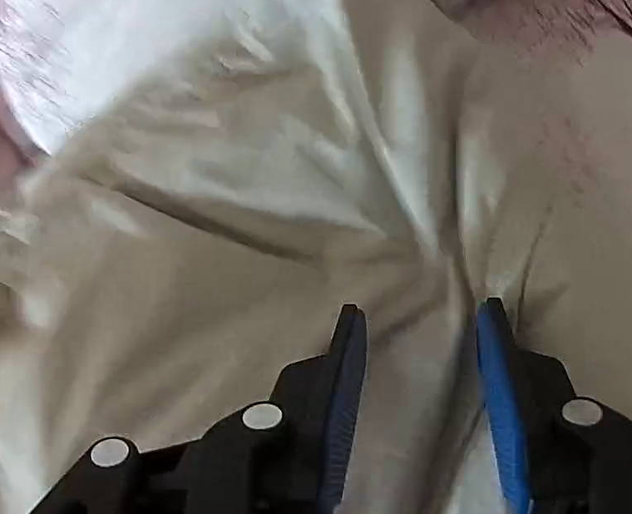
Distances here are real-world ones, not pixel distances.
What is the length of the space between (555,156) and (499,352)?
0.427 feet

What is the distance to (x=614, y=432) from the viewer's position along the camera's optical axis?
6.7 centimetres

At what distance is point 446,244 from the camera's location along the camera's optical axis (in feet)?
0.419

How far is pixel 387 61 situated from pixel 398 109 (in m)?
0.016

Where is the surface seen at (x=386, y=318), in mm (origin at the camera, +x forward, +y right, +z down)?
(130, 18, 16)

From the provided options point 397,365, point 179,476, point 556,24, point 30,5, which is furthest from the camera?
point 30,5

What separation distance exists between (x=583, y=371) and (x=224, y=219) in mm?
124

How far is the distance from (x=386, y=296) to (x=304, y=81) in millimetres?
73

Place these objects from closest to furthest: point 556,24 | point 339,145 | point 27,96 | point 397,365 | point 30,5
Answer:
1. point 397,365
2. point 339,145
3. point 556,24
4. point 30,5
5. point 27,96

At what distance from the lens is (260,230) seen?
153 mm

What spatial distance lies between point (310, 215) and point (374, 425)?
0.063m

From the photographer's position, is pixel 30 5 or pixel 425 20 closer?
pixel 425 20

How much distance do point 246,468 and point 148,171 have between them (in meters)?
0.117

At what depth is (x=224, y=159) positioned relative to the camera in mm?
156

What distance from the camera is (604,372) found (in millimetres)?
144

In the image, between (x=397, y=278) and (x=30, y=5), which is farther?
(x=30, y=5)

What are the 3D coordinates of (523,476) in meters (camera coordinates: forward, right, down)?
(0.068, 0.029, 0.034)

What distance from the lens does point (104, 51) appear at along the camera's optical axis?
266 millimetres

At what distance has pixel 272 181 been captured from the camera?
15.2cm

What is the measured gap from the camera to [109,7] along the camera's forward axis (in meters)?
0.245

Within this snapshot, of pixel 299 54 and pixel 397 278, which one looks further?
pixel 299 54

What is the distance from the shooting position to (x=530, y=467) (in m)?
0.068

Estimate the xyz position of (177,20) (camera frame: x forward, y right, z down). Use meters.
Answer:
(0.246, -0.078, -0.121)
